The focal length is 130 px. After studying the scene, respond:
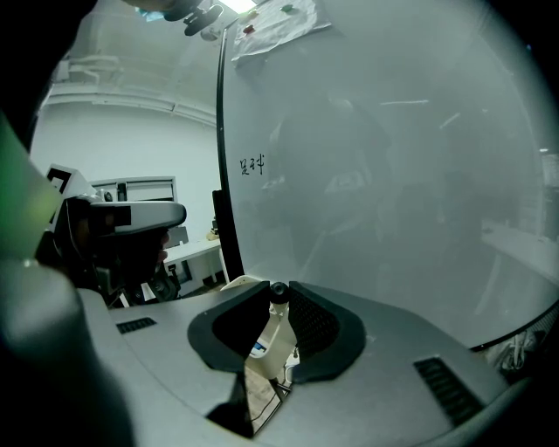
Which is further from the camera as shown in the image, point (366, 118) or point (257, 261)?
point (257, 261)

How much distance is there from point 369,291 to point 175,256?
1.698m

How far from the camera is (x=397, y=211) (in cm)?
10.7

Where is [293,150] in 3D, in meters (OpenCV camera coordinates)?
(0.016, -0.087, 0.151)

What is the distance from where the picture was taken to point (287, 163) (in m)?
0.158

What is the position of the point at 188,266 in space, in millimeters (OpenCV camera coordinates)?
(-1475, 745, 1816)

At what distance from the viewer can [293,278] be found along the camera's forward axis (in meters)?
0.185

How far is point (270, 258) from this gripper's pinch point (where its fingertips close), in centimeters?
9.5

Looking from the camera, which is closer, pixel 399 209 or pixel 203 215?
pixel 399 209

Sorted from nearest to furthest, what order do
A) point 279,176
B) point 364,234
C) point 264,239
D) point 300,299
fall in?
point 300,299
point 364,234
point 279,176
point 264,239

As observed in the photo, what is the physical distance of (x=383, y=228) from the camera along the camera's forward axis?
0.386ft

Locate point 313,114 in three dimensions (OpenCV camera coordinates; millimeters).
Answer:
(40, -126, 129)

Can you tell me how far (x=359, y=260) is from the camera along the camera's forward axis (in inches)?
5.33

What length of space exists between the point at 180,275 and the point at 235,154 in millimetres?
2447

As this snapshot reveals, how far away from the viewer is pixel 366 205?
12.3 cm

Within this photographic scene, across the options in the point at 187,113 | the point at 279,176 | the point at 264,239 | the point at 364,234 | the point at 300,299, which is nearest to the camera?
the point at 300,299

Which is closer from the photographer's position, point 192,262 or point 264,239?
point 264,239

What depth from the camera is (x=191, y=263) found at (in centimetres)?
186.0

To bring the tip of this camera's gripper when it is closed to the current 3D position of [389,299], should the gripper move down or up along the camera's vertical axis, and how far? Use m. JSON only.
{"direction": "down", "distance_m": 0.044}

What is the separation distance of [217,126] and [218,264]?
2390mm

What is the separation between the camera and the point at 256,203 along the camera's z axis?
19.5 centimetres

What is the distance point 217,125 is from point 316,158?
0.689ft

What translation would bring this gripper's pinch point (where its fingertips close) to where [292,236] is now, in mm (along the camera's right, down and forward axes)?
(24, -32, 68)

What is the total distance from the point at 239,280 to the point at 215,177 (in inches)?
96.47

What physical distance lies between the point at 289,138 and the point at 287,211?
9.4 centimetres

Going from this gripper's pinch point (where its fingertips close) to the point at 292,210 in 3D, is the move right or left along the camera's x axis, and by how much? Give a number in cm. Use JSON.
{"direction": "right", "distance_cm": 2.3}

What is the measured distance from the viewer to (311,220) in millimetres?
157
